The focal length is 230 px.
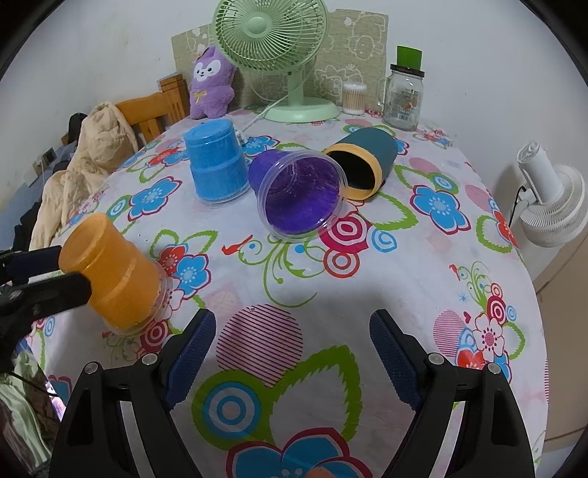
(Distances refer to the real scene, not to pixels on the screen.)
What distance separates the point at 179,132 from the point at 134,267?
45.4cm

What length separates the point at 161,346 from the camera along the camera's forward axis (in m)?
0.140

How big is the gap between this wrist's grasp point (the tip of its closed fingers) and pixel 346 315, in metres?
0.044

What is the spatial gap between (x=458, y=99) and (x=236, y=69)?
586 mm

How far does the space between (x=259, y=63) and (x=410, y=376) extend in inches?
18.22

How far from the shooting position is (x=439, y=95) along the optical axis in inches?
15.18

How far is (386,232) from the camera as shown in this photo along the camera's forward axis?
0.654 ft

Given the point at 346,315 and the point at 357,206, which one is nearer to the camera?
the point at 346,315

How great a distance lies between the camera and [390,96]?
1.134ft

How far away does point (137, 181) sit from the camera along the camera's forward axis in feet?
1.004

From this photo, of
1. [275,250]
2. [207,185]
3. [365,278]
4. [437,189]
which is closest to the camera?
[365,278]

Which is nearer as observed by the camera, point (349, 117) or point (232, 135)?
point (232, 135)

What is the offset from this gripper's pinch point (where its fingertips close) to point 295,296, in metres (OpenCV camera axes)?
(0.001, -0.004, 0.034)

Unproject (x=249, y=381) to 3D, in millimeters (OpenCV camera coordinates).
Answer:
(-27, 82, 126)

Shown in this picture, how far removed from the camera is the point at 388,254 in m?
0.183

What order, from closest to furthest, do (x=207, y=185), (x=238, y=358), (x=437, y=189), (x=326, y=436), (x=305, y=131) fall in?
1. (x=326, y=436)
2. (x=238, y=358)
3. (x=207, y=185)
4. (x=437, y=189)
5. (x=305, y=131)

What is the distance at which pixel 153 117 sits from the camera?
1.832 ft

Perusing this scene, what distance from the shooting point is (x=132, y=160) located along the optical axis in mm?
379

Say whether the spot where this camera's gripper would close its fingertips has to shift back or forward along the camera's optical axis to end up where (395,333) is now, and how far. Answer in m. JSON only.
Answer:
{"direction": "back", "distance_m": 0.041}

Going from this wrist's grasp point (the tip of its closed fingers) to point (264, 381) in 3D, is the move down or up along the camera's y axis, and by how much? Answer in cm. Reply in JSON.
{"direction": "down", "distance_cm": 4.5}

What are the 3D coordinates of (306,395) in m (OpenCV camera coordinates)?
(0.009, 0.088, 0.118)

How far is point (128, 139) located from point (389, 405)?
963 mm

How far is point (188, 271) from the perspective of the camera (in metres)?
0.183

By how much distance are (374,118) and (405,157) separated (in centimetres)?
20.8

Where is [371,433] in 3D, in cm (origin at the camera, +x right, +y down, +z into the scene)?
(4.8, 11.0, 9.8)

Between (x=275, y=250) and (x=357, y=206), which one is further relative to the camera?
(x=357, y=206)

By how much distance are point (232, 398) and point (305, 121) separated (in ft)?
1.503
